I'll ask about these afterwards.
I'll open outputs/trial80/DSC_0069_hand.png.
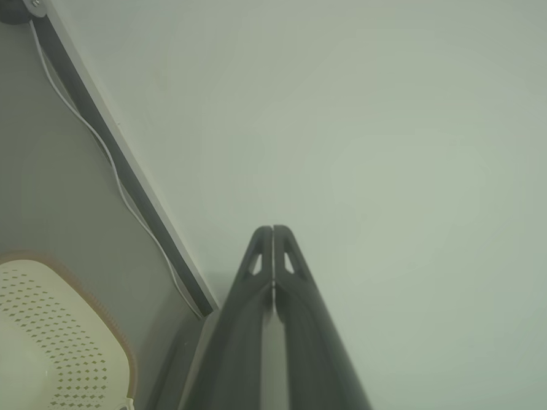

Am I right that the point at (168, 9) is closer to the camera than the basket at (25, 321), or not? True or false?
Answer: False
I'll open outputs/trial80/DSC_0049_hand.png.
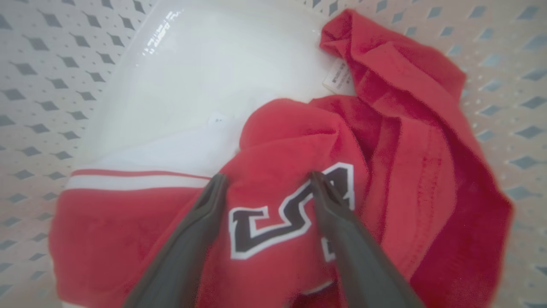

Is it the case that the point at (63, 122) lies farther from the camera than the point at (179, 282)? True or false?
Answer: True
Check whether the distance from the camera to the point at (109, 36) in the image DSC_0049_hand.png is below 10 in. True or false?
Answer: True
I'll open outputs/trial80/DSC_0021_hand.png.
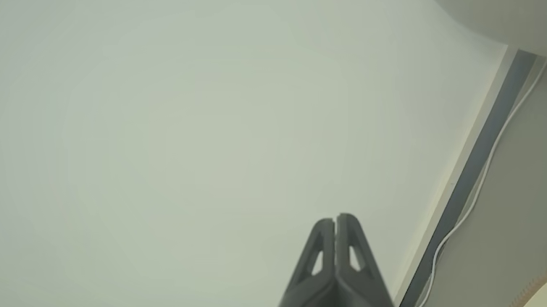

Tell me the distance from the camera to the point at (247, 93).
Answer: ~25.6 in
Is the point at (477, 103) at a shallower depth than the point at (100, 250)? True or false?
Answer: True
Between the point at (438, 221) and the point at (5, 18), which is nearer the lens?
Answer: The point at (5, 18)
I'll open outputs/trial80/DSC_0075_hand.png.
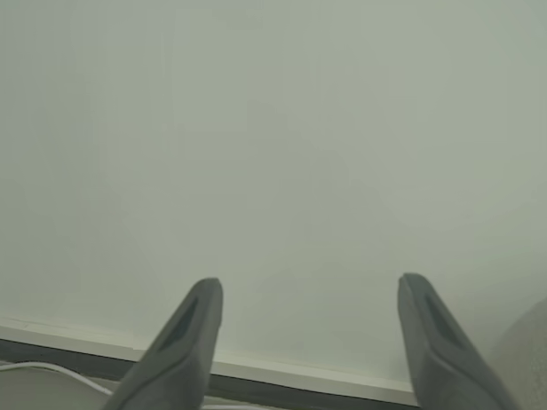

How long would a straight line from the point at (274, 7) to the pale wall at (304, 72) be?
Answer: ~2.1 in
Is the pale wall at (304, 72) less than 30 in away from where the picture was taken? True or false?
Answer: True
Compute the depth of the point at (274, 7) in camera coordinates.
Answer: ~14.2 in
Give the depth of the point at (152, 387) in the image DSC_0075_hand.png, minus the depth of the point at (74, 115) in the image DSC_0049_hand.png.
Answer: -1.9 in
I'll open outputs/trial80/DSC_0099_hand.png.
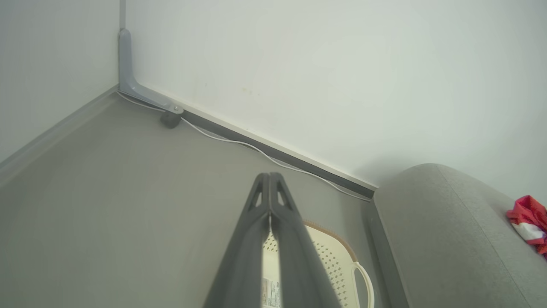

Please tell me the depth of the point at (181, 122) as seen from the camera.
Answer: ~29.5 in
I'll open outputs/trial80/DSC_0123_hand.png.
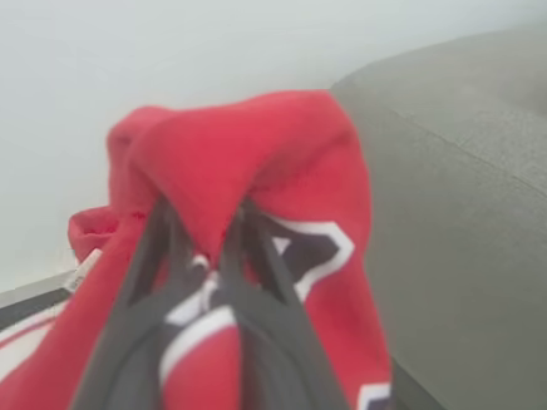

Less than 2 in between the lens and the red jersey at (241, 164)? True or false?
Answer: False
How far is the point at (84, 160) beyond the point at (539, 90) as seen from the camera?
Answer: ~3.5 in
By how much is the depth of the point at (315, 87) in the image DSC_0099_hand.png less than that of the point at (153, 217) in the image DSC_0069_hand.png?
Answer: 5.8 in
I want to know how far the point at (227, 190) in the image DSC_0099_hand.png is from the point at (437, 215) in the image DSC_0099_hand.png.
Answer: ~22.6 in
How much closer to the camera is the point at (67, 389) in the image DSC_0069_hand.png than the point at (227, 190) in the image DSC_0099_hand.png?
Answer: 7.2 in
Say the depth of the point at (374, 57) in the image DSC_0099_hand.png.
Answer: ~22.5 in
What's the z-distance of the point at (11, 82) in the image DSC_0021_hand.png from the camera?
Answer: ~25.0 in
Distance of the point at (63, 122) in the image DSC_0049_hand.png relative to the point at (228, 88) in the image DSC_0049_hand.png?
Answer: ~4.2 in
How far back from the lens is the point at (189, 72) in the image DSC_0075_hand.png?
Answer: ~15.6 in
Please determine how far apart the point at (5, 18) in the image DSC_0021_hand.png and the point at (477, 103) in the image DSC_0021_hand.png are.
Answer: ~31.2 in
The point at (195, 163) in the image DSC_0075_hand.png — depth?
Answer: ~17.1 in
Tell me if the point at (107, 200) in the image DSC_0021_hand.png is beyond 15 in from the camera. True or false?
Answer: True
